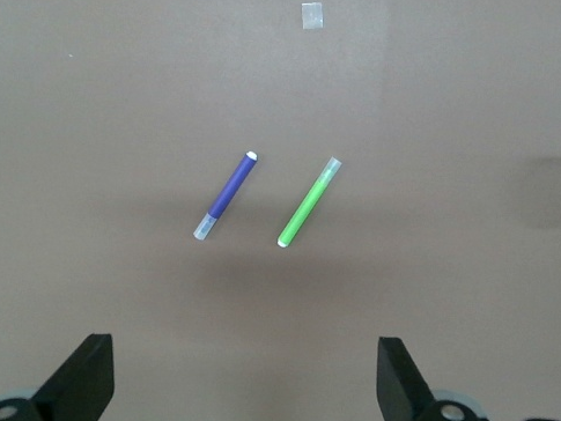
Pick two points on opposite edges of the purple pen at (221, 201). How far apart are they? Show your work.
Physical size ≈ 13.6 cm
Edge pixels: (197, 238), (254, 153)
Size in pixels = sqrt((254 - 197)^2 + (238 - 153)^2) = 102 px
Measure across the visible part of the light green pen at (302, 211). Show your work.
Physical size ≈ 13.3 cm
Edge pixels: (279, 246), (337, 159)
Size in pixels = sqrt((337 - 279)^2 + (246 - 159)^2) = 105 px
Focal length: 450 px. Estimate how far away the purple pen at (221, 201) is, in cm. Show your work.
Depth = focal length * physical size / size in pixels = 450 * 13.6 / 102 = 60.0 cm
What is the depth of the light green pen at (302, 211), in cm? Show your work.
Depth = focal length * physical size / size in pixels = 450 * 13.3 / 105 = 57.0 cm
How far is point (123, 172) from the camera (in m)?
0.582
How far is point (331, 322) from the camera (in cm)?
60.4
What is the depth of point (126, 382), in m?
0.631
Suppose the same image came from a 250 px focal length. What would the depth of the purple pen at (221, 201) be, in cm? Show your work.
Depth = focal length * physical size / size in pixels = 250 * 13.6 / 102 = 33.3 cm
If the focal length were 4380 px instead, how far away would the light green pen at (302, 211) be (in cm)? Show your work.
Depth = focal length * physical size / size in pixels = 4380 * 13.3 / 105 = 554.8 cm
